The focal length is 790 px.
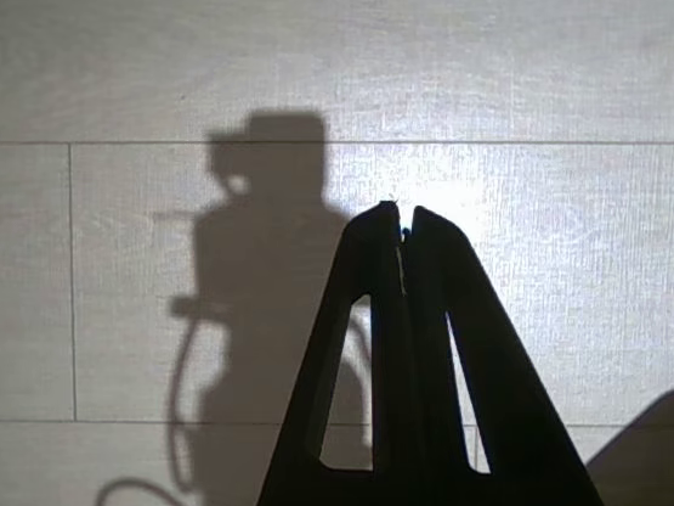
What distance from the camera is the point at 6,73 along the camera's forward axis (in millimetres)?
551

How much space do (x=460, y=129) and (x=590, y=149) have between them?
9.0 cm

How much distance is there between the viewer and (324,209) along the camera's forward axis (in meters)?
0.554

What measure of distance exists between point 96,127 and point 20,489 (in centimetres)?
26.5

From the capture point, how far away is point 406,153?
55.1 centimetres

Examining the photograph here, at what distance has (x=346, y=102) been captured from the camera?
0.550 m

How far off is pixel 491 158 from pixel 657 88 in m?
0.122

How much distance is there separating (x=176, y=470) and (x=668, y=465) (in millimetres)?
348

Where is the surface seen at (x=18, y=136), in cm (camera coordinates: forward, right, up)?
(55.4, -22.1, 8.1)

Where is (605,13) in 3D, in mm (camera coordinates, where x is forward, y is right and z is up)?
(543, 182, 162)

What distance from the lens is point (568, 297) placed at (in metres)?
0.555

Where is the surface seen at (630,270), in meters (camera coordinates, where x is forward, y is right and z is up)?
(0.553, 0.203, -0.012)

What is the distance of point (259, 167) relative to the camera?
0.553 metres

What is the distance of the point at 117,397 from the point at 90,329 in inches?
2.04

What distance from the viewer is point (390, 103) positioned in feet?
1.802

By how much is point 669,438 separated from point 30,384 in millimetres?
453

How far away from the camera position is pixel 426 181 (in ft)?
1.812

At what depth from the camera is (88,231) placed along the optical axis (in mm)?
557
